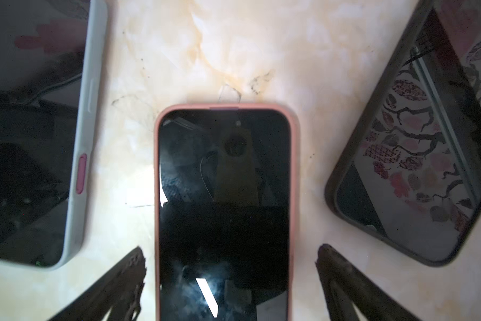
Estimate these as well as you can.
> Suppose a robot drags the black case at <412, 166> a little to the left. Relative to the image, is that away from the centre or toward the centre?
toward the centre
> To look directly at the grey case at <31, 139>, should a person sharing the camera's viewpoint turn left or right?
left
